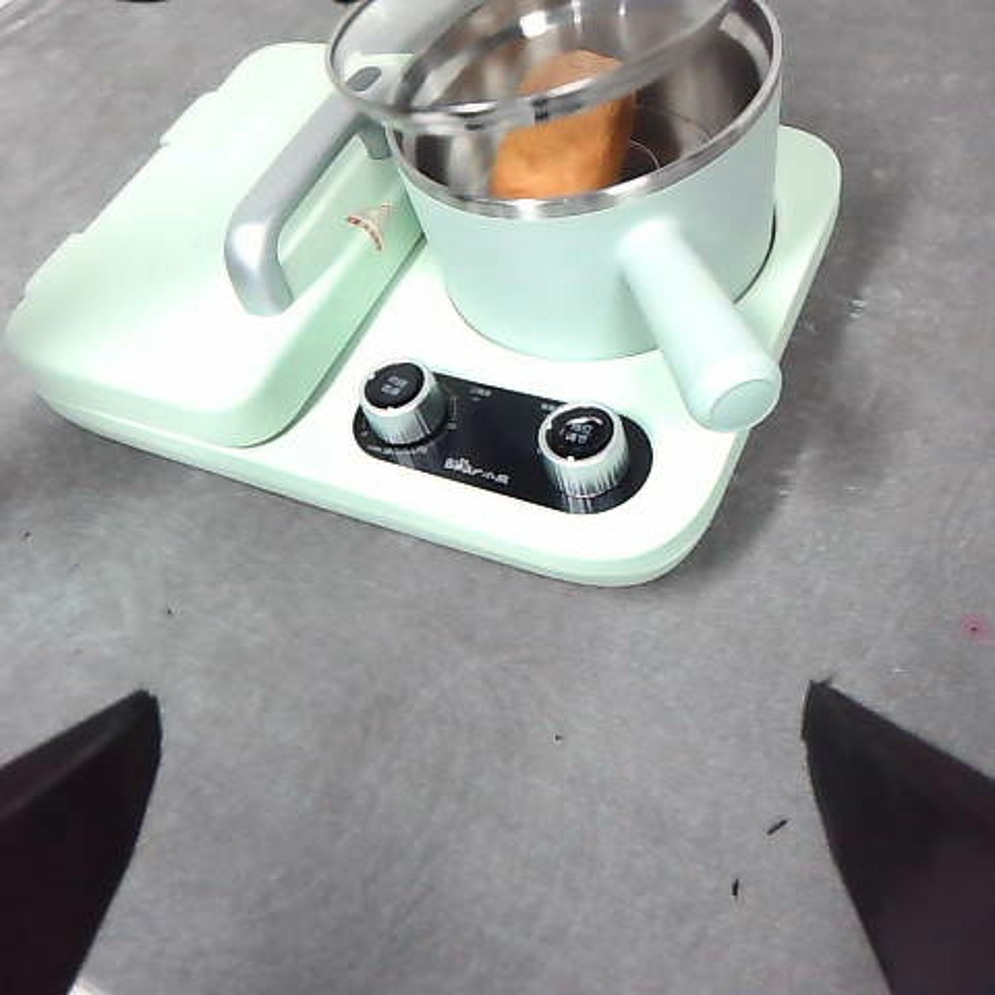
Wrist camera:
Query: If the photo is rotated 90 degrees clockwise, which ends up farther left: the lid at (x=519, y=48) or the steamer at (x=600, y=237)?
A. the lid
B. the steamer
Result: B.
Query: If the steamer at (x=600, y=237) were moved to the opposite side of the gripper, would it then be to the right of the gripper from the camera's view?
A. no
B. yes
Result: A.
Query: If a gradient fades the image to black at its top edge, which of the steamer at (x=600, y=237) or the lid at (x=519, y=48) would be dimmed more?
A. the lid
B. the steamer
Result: A.
